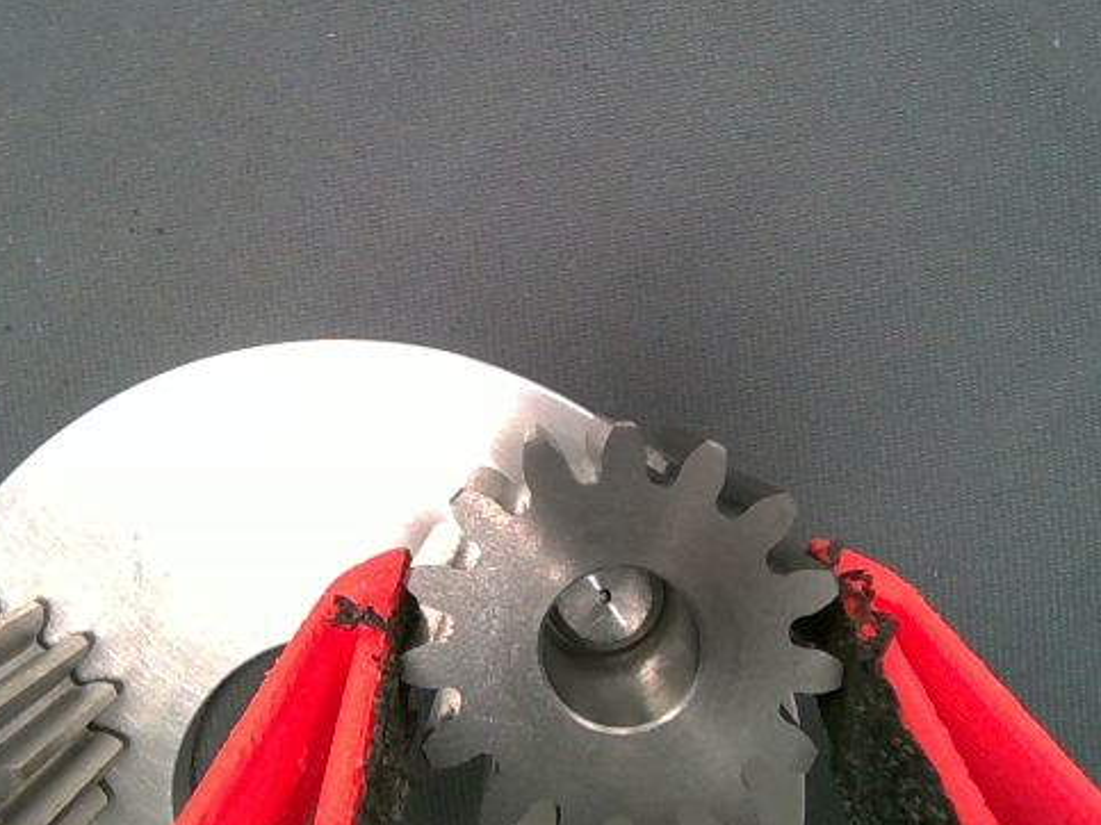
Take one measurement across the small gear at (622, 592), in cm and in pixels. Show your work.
Physical span ≈ 3.6 cm
Edge pixels: (622, 425), (622, 814)
Span in pixels = 814 − 425 = 389 px
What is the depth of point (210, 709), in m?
0.131
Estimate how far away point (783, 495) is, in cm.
7.8
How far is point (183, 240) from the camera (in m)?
0.132
